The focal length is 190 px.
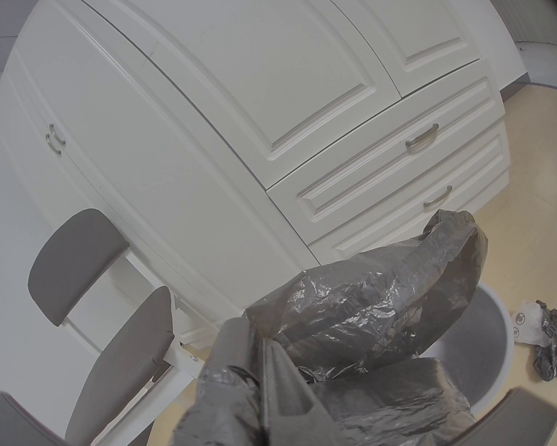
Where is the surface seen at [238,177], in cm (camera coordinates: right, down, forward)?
(-9.4, -11.0, 43.7)

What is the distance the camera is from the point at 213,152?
41.1 centimetres

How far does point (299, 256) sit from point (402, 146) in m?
0.392

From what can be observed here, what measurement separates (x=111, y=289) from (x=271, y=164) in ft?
2.748

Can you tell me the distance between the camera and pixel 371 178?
43.7 centimetres

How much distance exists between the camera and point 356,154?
1.346 feet

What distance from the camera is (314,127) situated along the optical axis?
397mm

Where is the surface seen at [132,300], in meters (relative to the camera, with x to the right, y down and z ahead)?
(-0.639, 0.326, 0.627)

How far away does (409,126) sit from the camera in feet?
1.241

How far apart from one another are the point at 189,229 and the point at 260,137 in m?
0.310

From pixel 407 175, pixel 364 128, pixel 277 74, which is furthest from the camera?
pixel 407 175

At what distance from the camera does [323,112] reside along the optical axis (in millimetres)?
384

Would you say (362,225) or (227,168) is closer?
(227,168)

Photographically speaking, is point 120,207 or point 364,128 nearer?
point 364,128

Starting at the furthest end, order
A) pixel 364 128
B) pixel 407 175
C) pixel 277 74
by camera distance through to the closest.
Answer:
pixel 407 175 > pixel 364 128 > pixel 277 74

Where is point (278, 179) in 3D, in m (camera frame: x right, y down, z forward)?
(0.001, -0.103, 0.442)

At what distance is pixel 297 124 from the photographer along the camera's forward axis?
39.3cm

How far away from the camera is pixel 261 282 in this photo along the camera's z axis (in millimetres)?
575

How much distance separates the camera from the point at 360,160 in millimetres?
417

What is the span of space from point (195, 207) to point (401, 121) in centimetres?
54.7

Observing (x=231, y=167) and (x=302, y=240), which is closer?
(x=231, y=167)

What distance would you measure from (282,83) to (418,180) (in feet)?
1.338

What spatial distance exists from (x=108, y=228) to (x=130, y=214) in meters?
0.080
